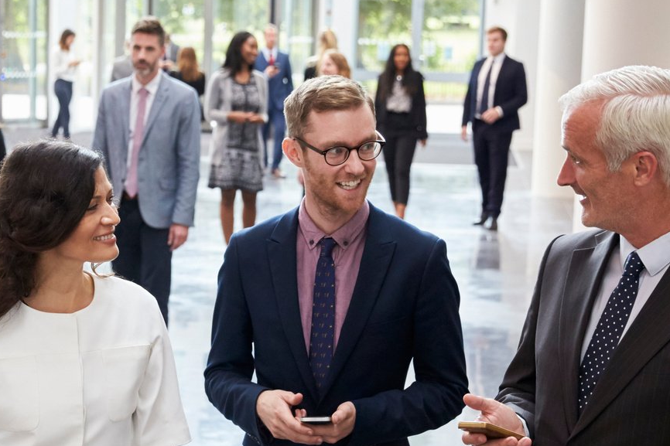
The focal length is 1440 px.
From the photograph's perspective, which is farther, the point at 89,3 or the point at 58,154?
the point at 89,3

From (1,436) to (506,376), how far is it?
950 mm

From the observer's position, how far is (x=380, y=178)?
18843 millimetres

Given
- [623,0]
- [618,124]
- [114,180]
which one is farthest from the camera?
[623,0]

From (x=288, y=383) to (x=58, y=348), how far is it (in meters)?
0.59

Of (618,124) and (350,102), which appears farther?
(350,102)

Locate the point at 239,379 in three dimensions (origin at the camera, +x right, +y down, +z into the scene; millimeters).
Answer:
(-197, 323, 2966)

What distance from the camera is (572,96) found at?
2.47m

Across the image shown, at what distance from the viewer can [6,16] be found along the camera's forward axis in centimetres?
2619

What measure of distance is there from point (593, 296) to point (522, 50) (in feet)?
68.5

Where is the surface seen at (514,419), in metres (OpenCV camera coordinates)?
(0.30, 0.33, 2.49)

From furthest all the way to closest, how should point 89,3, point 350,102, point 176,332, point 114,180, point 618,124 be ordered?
point 89,3, point 176,332, point 114,180, point 350,102, point 618,124

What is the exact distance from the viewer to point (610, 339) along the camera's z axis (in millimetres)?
2502

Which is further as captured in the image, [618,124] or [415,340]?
[415,340]

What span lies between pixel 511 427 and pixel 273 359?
622mm

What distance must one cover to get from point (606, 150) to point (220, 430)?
471 cm

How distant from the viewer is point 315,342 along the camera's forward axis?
9.61 feet

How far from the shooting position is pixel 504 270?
11507 mm

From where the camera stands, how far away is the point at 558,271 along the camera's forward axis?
2666mm

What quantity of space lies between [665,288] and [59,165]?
103 cm

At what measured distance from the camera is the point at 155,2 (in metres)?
26.4

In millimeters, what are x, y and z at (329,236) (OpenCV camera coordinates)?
(-13, 28, 2926)

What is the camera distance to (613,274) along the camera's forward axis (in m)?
2.59
